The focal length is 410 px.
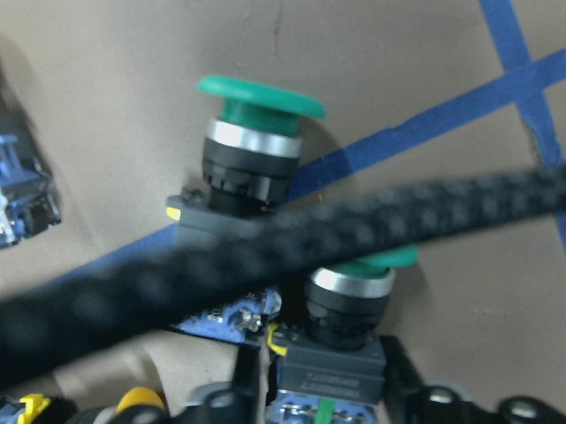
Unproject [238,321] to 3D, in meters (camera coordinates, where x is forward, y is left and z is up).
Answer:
(0.128, 0.015, -0.034)

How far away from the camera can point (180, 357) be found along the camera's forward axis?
0.160 meters

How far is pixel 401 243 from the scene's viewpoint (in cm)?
13.1

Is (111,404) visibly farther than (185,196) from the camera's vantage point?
Yes

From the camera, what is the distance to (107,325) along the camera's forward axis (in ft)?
0.326

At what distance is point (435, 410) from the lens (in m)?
0.106

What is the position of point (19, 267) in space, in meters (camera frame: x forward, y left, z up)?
(0.154, 0.100, -0.020)

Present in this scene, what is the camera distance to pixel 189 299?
111 mm

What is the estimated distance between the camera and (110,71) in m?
0.142

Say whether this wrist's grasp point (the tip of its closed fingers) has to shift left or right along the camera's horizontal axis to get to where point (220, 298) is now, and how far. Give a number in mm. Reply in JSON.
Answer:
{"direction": "left", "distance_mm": 31}

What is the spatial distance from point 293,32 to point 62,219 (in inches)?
4.20

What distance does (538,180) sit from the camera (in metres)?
0.148

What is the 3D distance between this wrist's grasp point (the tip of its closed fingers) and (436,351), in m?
0.047

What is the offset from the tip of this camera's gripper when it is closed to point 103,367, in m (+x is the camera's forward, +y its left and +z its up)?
(0.001, 0.084, -0.003)

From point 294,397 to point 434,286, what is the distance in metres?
0.067

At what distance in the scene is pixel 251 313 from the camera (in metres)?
0.128

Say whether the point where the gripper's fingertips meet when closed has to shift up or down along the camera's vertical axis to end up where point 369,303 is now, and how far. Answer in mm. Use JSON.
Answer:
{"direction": "up", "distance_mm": 30}

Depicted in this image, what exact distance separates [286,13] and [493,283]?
0.124 meters

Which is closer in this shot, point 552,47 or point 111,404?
point 552,47

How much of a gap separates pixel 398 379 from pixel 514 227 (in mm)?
72

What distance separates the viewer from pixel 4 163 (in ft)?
0.414

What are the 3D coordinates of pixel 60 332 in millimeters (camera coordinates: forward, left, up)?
(101, 55, -29)

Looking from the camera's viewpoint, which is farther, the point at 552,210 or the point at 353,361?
the point at 552,210

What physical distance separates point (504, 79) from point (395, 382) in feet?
0.359

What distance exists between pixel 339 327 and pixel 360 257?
2.3cm
